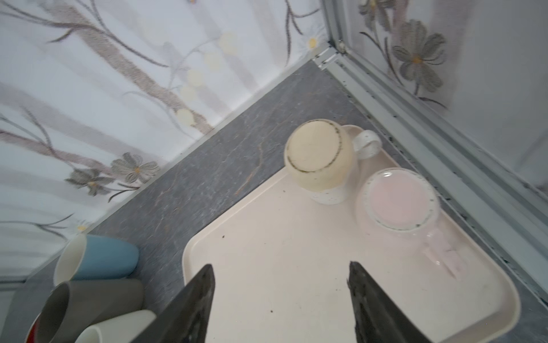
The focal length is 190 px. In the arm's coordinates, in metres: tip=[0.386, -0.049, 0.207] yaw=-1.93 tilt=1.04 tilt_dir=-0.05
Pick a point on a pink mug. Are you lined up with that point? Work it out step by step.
Pink mug: pixel (398, 210)
Where the gripper would land if it went straight down: (347, 276)
Error right in the picture ≈ 0.066 m
Error up in the picture ≈ 0.044 m
Picture right, in the arm's axes = (cos(yaw), sin(yaw)) = (cos(-1.93), sin(-1.93)) = (-0.352, -0.936)
Picture up, in the arm's axes = (-sin(yaw), cos(yaw)) = (0.936, -0.352)
Move = error right × picture right + error up × picture up = 0.066 × (-0.352, -0.936) + 0.044 × (0.936, -0.352) = (0.018, -0.077) m
Target = tip + move = (0.386, -0.049) + (0.018, -0.077) = (0.404, -0.126) m
Length of the move = √(0.018² + (-0.077)²) = 0.079 m
Lined up (within 0.02 m)? 0.079 ≥ 0.02, so no
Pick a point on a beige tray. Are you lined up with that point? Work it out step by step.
Beige tray: pixel (280, 247)
Where the gripper would land if it went straight down: (347, 276)
Error right in the picture ≈ -0.092 m
Error up in the picture ≈ 0.037 m
Picture right, in the arm's axes = (cos(yaw), sin(yaw)) = (cos(-1.93), sin(-1.93)) = (-0.352, -0.936)
Picture up, in the arm's axes = (-sin(yaw), cos(yaw)) = (0.936, -0.352)
Move = error right × picture right + error up × picture up = -0.092 × (-0.352, -0.936) + 0.037 × (0.936, -0.352) = (0.067, 0.073) m
Target = tip + move = (0.386, -0.049) + (0.067, 0.073) = (0.453, 0.024) m
Length of the move = √(0.067² + 0.073²) = 0.099 m
Lined up (within 0.02 m)? 0.099 ≥ 0.02, so no
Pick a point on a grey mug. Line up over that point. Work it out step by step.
Grey mug: pixel (82, 303)
Where the gripper would land if it went straight down: (347, 276)
Error right in the picture ≈ -0.385 m
Error up in the picture ≈ -0.032 m
Picture right, in the arm's axes = (cos(yaw), sin(yaw)) = (cos(-1.93), sin(-1.93)) = (-0.352, -0.936)
Picture up, in the arm's axes = (-sin(yaw), cos(yaw)) = (0.936, -0.352)
Move = error right × picture right + error up × picture up = -0.385 × (-0.352, -0.936) + (-0.032) × (0.936, -0.352) = (0.106, 0.372) m
Target = tip + move = (0.386, -0.049) + (0.106, 0.372) = (0.492, 0.323) m
Length of the move = √(0.106² + 0.372²) = 0.387 m
Lined up to begin with (within 0.02 m)? 0.387 ≥ 0.02, so no
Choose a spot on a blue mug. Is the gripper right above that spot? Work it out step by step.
Blue mug: pixel (96, 257)
Where the gripper would land if it went straight down: (347, 276)
Error right in the picture ≈ -0.424 m
Error up in the picture ≈ 0.029 m
Picture right, in the arm's axes = (cos(yaw), sin(yaw)) = (cos(-1.93), sin(-1.93)) = (-0.352, -0.936)
Picture up, in the arm's axes = (-sin(yaw), cos(yaw)) = (0.936, -0.352)
Move = error right × picture right + error up × picture up = -0.424 × (-0.352, -0.936) + 0.029 × (0.936, -0.352) = (0.176, 0.387) m
Target = tip + move = (0.386, -0.049) + (0.176, 0.387) = (0.562, 0.338) m
Length of the move = √(0.176² + 0.387²) = 0.425 m
Lined up (within 0.02 m)? 0.425 ≥ 0.02, so no
